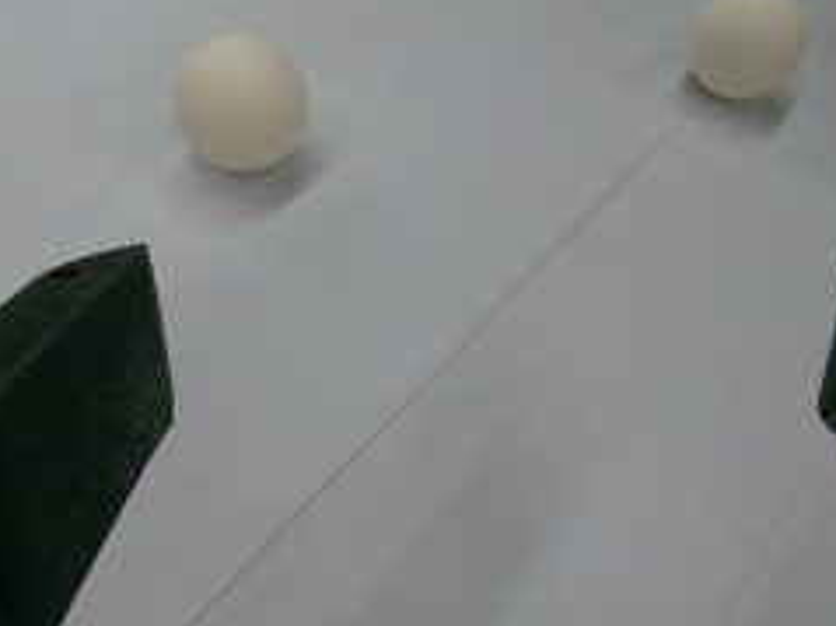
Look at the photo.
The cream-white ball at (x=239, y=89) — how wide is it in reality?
3.7 centimeters

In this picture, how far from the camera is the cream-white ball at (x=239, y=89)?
21.6 centimeters

